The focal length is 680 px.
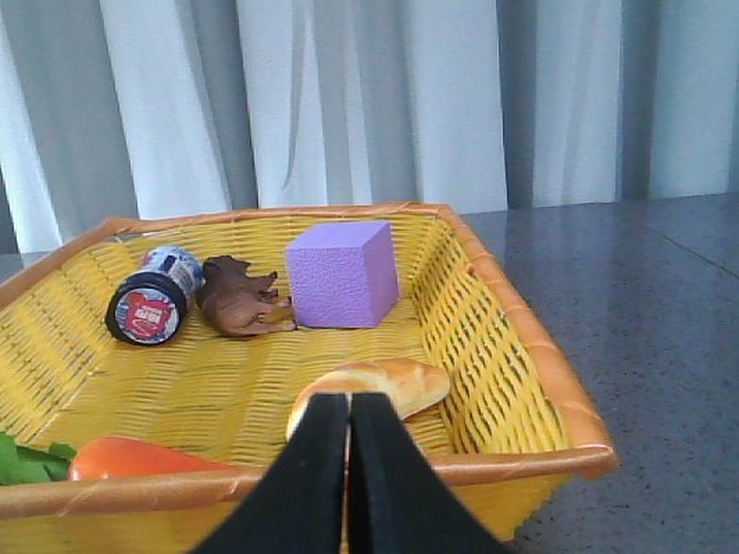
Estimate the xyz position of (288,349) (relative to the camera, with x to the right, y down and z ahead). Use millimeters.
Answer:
(-54, 48, 449)

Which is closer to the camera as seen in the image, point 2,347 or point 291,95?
point 2,347

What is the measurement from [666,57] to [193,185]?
0.52 metres

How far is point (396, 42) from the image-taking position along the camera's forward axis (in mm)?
732

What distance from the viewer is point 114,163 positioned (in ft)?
2.51

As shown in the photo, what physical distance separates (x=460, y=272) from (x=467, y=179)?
1.127 ft

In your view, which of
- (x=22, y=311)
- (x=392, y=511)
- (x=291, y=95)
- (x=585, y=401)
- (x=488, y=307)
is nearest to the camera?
(x=392, y=511)

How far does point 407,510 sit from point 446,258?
40.8cm

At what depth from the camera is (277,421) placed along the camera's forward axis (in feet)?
1.20

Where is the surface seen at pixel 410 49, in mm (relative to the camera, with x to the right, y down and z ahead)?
(43, -238, 717)

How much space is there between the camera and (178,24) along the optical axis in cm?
68.7

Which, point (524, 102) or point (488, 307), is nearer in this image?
point (488, 307)

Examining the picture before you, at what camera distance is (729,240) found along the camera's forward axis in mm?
626

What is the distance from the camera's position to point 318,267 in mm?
462

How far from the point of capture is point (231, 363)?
437mm

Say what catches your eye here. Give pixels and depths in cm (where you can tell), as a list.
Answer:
- bread roll (372, 385)
- carrot (146, 457): 26.1 cm

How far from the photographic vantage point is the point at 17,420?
1.158 ft

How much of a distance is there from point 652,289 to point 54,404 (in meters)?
0.42
